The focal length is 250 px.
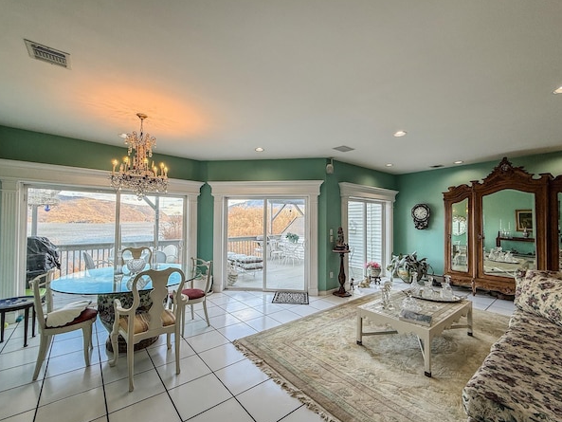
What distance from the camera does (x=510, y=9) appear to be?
1.43 m

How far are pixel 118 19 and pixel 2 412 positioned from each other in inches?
111

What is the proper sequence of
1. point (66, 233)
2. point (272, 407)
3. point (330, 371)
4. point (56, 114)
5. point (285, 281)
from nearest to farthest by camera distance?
1. point (272, 407)
2. point (330, 371)
3. point (56, 114)
4. point (66, 233)
5. point (285, 281)

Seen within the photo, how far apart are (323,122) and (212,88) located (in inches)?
55.4

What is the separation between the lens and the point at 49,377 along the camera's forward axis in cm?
217

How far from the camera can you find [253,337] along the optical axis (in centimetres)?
297

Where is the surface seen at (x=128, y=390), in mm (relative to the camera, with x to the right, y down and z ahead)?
(-1280, 1502, 2051)

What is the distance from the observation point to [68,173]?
3568 mm

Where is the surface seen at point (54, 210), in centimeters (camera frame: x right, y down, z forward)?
(-337, -1, 366)

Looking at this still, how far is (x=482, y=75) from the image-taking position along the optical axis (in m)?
2.06

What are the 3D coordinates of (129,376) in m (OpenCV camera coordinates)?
(-1.28, 1.39, 2.06)

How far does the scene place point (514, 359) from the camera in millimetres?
1772

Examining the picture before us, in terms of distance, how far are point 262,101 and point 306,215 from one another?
103 inches

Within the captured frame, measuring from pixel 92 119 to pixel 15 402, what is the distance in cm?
280

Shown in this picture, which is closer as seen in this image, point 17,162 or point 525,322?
point 525,322

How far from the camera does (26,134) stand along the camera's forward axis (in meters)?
3.33

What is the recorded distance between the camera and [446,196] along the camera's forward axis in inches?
207

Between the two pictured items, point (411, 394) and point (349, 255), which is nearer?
point (411, 394)

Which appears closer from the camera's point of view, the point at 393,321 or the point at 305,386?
the point at 305,386

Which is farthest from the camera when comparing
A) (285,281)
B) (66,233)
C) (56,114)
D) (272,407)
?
(285,281)

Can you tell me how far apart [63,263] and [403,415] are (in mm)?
4747

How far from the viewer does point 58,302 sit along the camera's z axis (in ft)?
12.1

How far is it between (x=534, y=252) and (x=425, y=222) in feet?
6.28
